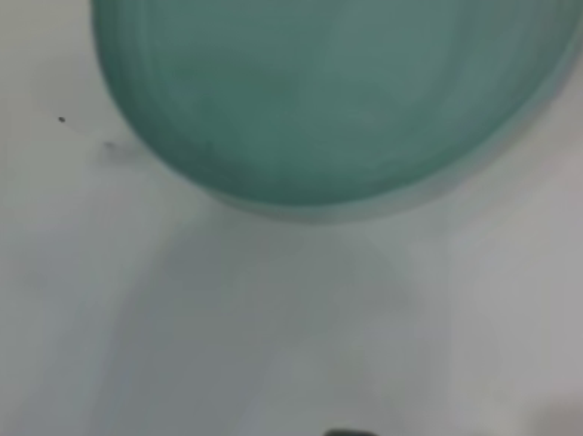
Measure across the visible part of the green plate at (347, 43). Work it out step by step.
Actual size ≈ 18.7 cm
Opposite edges: (100, 65), (571, 65)
Apparent size = 571 − 100 = 471 px
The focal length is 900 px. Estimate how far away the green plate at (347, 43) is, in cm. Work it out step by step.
Distance from the camera = focal length × actual size ÷ apparent size = 900 × 18.7 ÷ 471 = 35.7 cm
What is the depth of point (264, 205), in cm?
36.4
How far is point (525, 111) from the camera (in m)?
0.341
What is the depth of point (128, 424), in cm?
37.9
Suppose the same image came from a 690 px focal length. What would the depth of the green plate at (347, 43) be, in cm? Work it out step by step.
Distance from the camera = focal length × actual size ÷ apparent size = 690 × 18.7 ÷ 471 = 27.4 cm
